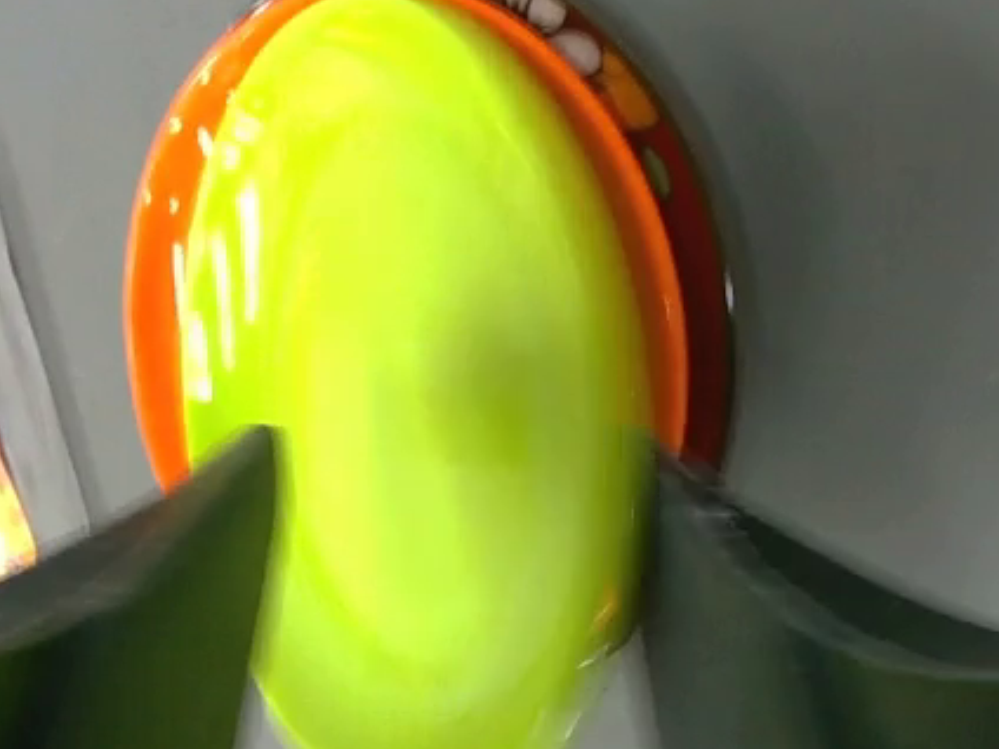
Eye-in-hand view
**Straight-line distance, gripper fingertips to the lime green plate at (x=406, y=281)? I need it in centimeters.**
2.9

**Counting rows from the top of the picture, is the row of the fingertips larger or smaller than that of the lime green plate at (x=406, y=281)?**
larger

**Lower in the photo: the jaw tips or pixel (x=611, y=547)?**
pixel (x=611, y=547)

